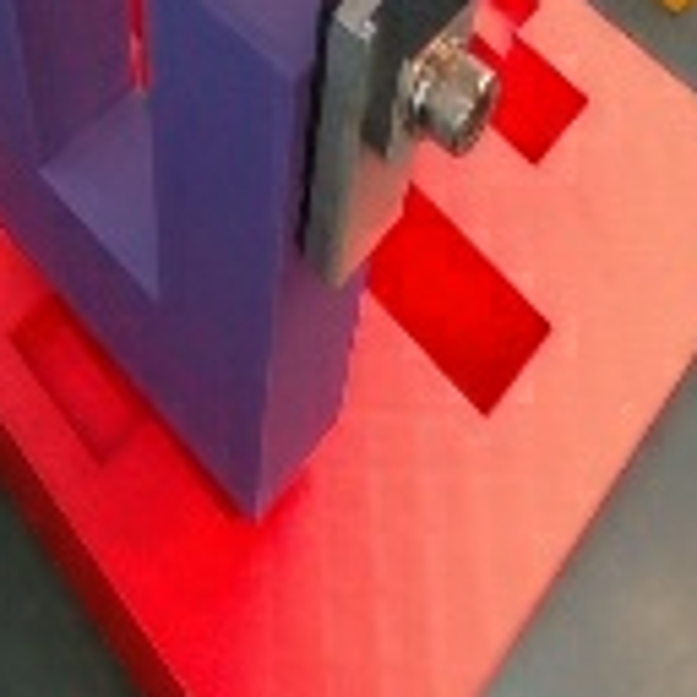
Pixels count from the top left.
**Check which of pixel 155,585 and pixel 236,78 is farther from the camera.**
pixel 155,585

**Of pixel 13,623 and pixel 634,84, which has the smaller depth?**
pixel 13,623

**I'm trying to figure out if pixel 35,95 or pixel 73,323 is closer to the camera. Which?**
pixel 35,95

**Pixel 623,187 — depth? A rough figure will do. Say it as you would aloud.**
two hundred eighty-four millimetres

